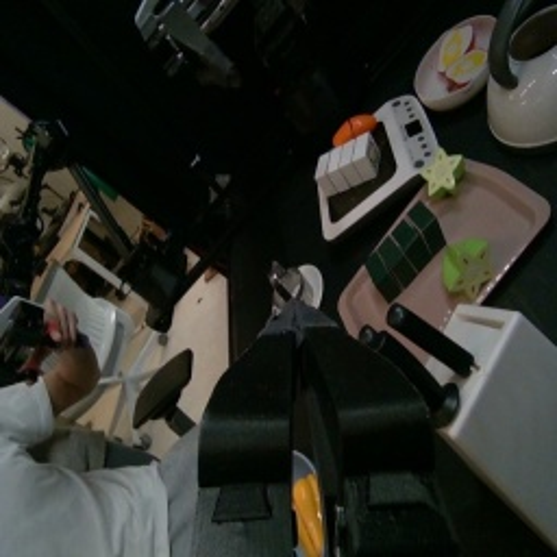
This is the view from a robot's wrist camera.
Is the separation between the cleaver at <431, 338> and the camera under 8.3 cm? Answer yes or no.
no

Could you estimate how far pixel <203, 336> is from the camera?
199.1 cm

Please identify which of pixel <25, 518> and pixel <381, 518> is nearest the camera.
pixel <381, 518>

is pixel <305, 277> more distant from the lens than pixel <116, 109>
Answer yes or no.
no

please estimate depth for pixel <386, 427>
7.2 cm

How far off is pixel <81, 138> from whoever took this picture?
67.7 cm

